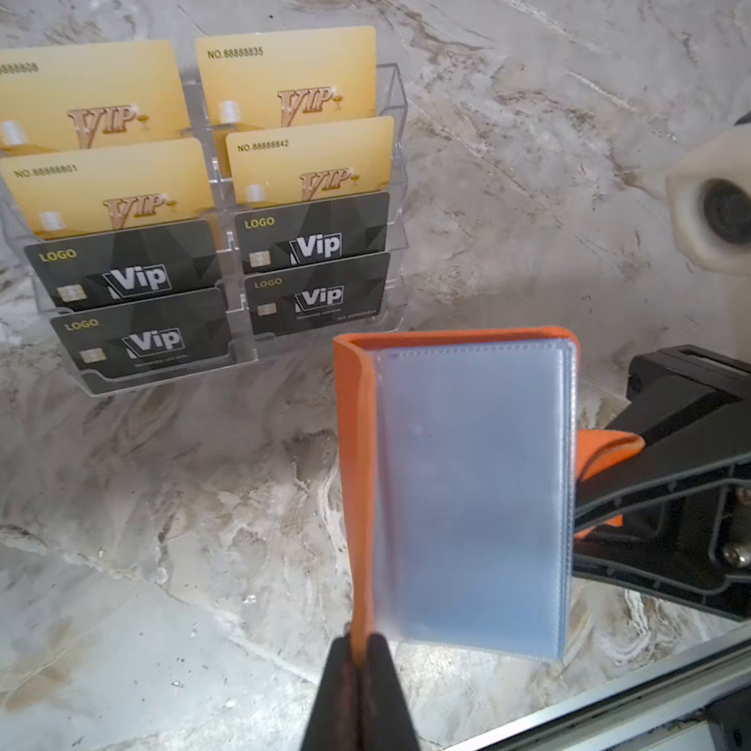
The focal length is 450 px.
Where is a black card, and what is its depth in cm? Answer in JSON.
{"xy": [300, 233], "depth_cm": 25.0}
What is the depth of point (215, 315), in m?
0.258
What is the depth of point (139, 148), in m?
0.208
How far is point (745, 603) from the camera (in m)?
0.146
